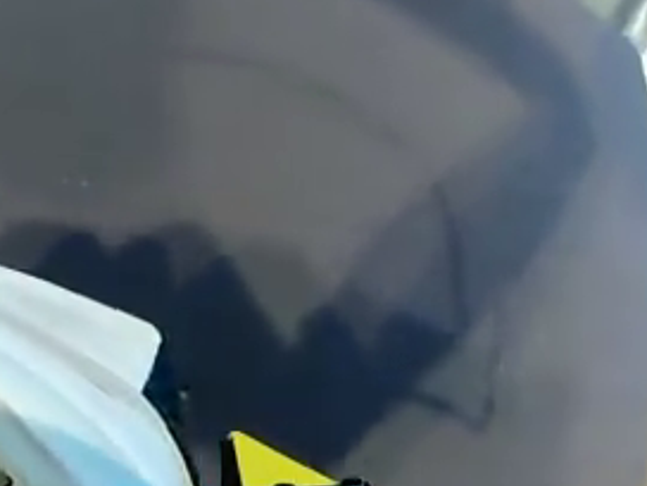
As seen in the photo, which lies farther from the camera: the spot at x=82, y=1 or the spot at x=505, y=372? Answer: The spot at x=505, y=372
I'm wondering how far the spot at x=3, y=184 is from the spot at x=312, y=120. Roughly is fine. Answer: ~19 centimetres
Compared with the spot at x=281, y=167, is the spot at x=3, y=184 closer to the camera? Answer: Yes
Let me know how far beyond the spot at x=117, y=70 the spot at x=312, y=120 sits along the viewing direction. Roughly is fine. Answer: ~5 centimetres
